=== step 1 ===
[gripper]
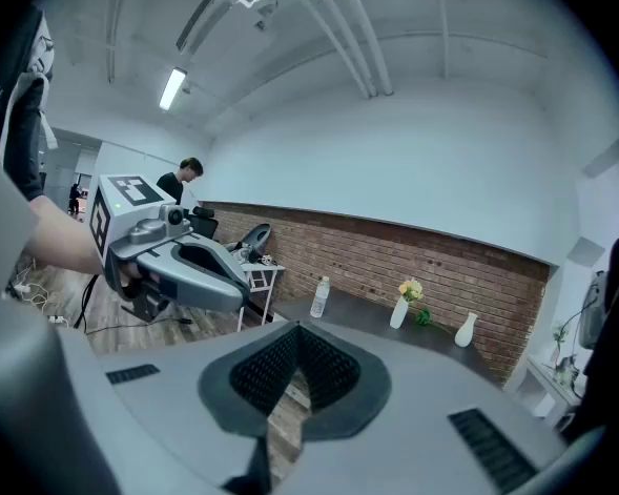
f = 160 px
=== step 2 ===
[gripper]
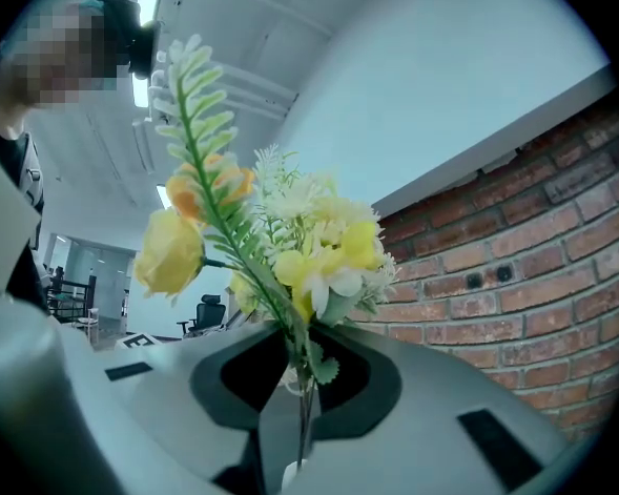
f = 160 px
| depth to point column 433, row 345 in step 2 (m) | 0.31 |
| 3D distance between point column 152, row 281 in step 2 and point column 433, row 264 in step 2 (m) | 0.50 |
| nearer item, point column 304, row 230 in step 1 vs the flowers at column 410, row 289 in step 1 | flowers at column 410, row 289 in step 1 |
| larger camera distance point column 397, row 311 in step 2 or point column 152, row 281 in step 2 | point column 397, row 311 in step 2 |
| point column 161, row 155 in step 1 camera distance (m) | 2.30 |
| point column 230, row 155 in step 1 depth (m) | 2.51 |
